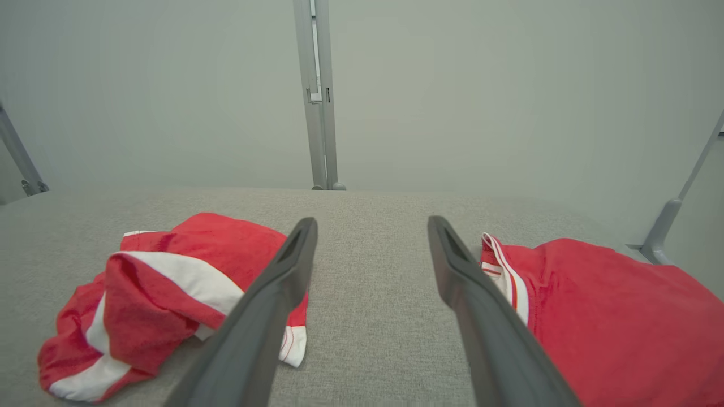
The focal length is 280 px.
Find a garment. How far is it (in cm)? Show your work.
Pixel: (179, 275)
Edge pixels: (107, 261), (191, 336)
Size in the image = √((191 − 107)² + (336 − 261)²) = 113 px
Physical size ≈ 7.3 cm
Depth = focal length × physical size ÷ size in the image = 280 × 7.3 ÷ 113 = 18.1 cm
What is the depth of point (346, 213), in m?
0.39
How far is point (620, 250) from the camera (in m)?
0.34
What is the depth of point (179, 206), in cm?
41.9
